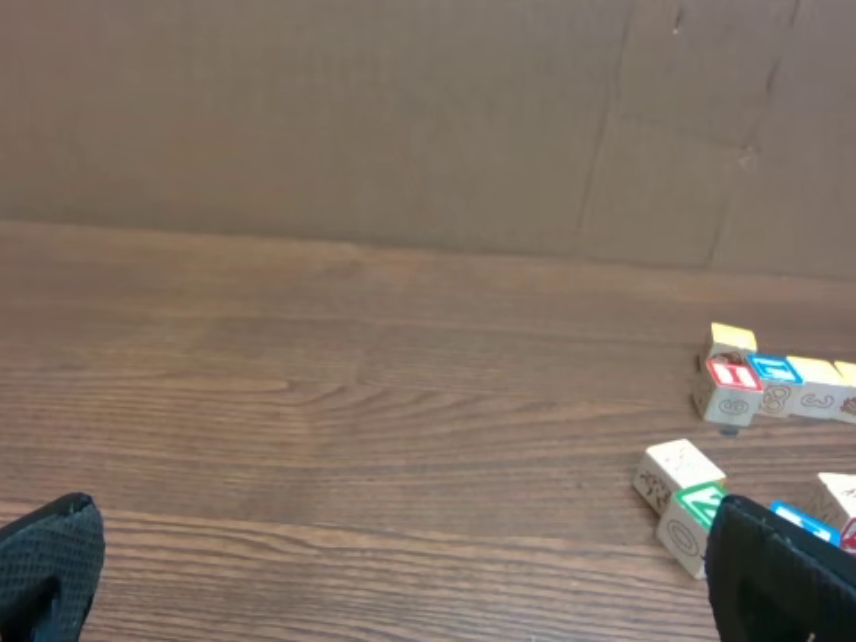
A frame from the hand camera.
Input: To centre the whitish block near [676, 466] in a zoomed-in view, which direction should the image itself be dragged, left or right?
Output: left
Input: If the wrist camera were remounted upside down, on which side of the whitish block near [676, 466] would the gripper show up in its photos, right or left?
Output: right
